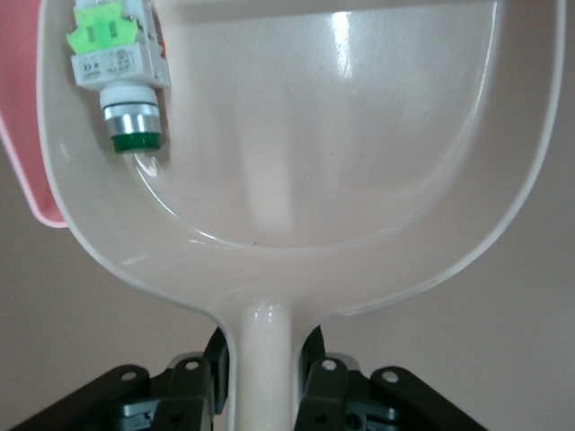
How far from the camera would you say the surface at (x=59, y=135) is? Roughly 165 millimeters.
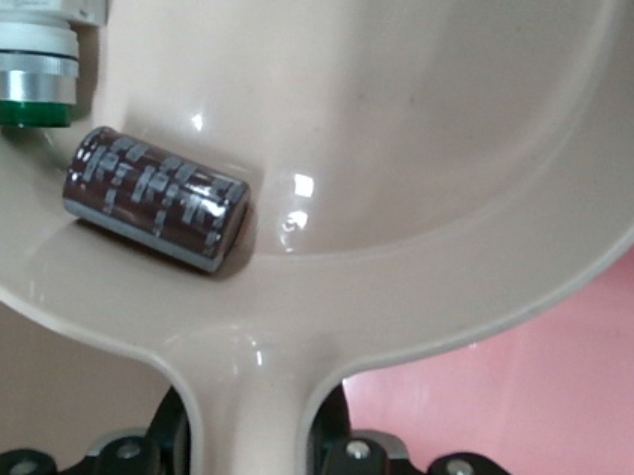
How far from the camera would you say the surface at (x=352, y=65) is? Roughly 190 millimeters.
